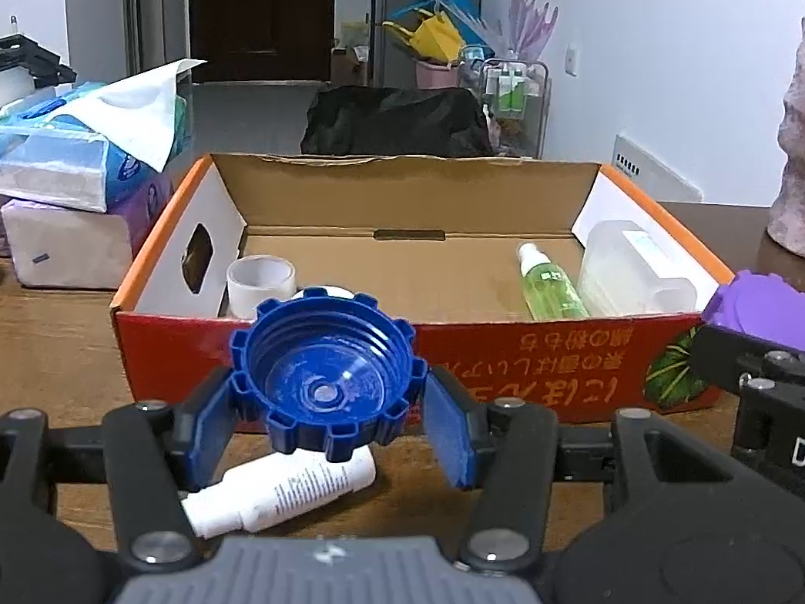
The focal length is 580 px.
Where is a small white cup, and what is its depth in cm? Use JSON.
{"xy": [261, 279], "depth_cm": 38.3}
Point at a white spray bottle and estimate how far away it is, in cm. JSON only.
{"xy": [281, 491], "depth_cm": 21.5}
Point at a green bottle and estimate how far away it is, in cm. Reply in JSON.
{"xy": [546, 290], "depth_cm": 34.6}
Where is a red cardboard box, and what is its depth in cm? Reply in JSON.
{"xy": [528, 377], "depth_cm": 25.7}
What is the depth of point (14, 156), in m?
0.353
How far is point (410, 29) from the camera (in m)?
2.635
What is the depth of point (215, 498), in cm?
21.1
